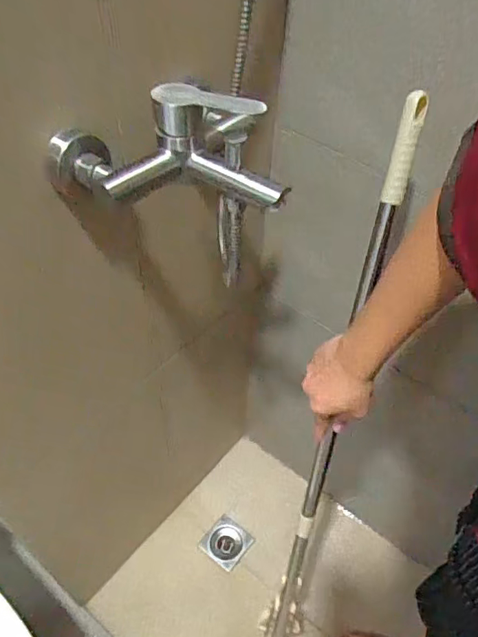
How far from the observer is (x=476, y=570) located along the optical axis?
52.8 cm

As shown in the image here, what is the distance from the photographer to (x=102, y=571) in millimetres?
1087

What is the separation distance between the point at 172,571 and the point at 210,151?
1005mm

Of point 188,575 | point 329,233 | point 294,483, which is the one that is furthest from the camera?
point 294,483

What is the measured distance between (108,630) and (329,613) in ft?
1.677

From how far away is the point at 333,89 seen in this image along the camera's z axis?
586 millimetres

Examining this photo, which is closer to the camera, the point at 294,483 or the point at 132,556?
the point at 132,556

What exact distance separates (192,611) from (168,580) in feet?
0.300

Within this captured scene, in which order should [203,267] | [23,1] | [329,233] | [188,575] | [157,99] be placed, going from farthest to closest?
[188,575] > [203,267] > [329,233] > [23,1] > [157,99]

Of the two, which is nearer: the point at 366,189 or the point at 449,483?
the point at 366,189

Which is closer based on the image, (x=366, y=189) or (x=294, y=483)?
(x=366, y=189)

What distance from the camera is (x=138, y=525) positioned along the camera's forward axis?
3.748ft

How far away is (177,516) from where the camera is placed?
1.190m

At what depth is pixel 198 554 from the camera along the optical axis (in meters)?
1.154

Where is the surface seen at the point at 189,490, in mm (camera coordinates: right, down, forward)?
(-125, 443, 1200)

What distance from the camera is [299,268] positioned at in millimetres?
862

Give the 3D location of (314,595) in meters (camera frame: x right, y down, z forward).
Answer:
(0.186, 0.678, 1.105)

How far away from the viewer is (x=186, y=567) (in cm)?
113.5

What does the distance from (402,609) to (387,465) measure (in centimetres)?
42.4

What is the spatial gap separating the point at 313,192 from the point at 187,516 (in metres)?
0.865

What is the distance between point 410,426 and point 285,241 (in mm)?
408

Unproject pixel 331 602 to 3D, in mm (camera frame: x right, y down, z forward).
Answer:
(224, 688, 1089)

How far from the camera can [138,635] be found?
1.026m
